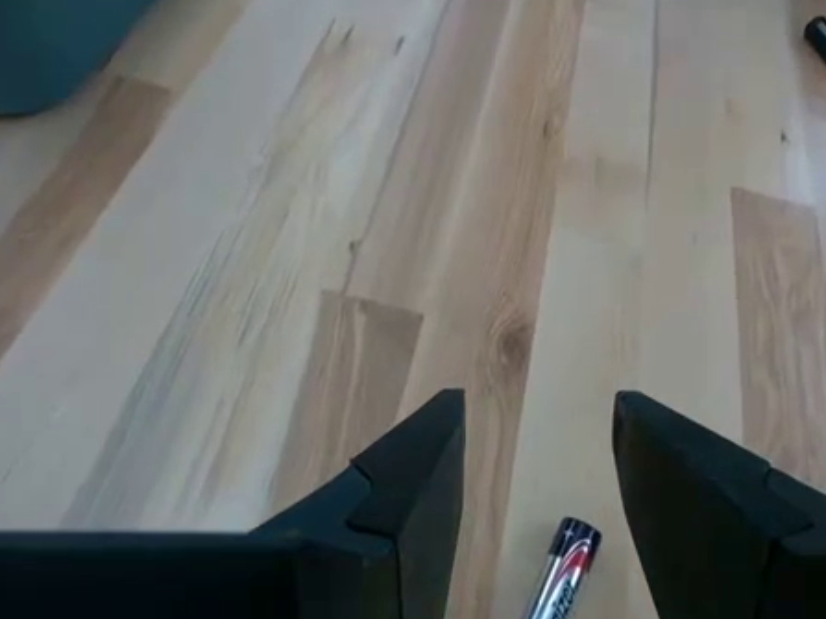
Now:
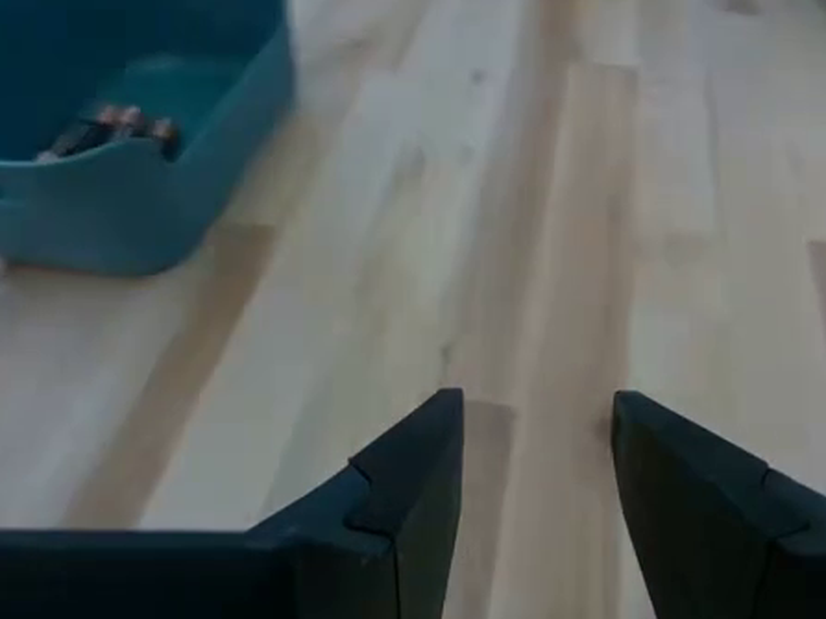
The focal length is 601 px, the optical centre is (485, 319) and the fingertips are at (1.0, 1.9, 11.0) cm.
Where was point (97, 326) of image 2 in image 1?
out of view
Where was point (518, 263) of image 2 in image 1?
[440, 166]
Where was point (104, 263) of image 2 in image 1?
out of view
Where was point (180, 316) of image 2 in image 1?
[45, 172]
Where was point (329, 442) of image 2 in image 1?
[210, 332]
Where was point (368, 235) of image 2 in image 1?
[281, 115]
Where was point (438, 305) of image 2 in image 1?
[348, 199]
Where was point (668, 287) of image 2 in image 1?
[590, 211]
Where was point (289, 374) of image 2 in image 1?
[172, 252]
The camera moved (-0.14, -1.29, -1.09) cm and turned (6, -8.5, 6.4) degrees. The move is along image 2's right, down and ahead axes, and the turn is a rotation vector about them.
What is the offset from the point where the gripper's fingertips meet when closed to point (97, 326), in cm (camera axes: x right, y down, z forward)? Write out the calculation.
In image 1: out of view, so can't triangulate
Depth ≈ 27.3 cm
Right of the camera ≈ -17.9 cm
Down from the camera ≈ 0.3 cm
Offset = (right, down, depth) − fingertips = (-17.9, 0.3, 27.3) − (1.0, 1.9, 11.0) = (-18.9, -1.6, 16.3) cm
Would closing now pinch that exact spot? no
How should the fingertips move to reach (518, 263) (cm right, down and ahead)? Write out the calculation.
In image 1: (440, 166)
Lens distortion: small
With the camera's turn undone = (440, 166) rotated by (-6, 8.5, -6.4) degrees = (516, 233)
Shift in y = 233 − 263 = -30 px
Pixels from centre = 233 − 319 = -86 px
Depth = (focal length × move down − pixels from centre × move ahead) ÷ shift = (601 × (-1.29) − (-86) × (-1.09)) ÷ (-30) = (-775.29 − 93.74) ÷ (-30) = -869.03 ÷ (-30) = 29.0 cm
Right of the camera = (x − centre x) × depth ÷ focal length = (518 − 485) × 29.0 ÷ 601 = 1.6 cm
Down from the camera = (y − centre y) × depth ÷ focal length = (263 − 319) × 29.0 ÷ 601 = -2.7 cm
Offset = (right, down, depth) − fingertips = (1.6, -2.7, 29.0) − (1.0, 1.9, 11.0) = (0.6, -4.6, 18.0) cm
Would closing now pinch that exact spot? no
